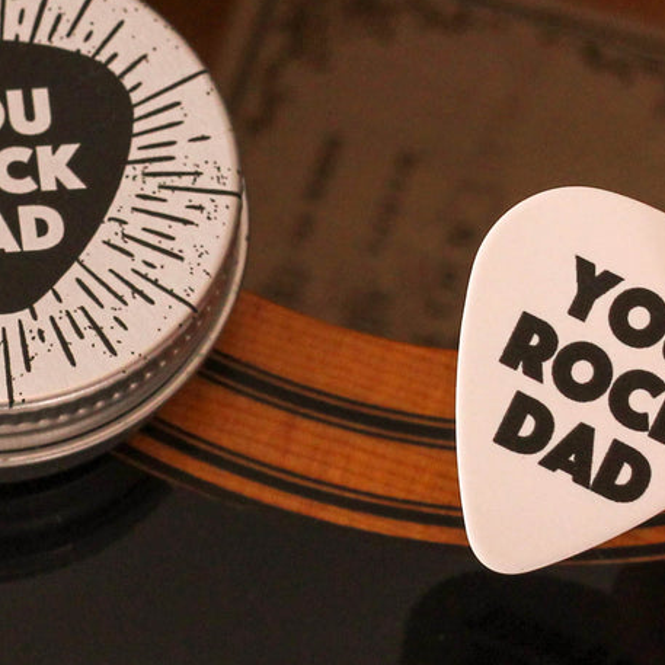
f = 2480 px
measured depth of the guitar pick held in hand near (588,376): 7.4 inches.
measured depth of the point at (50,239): 7.5 inches.
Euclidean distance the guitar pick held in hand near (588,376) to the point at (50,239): 1.7 inches.
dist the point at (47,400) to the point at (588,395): 1.6 inches.
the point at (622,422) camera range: 7.4 inches.
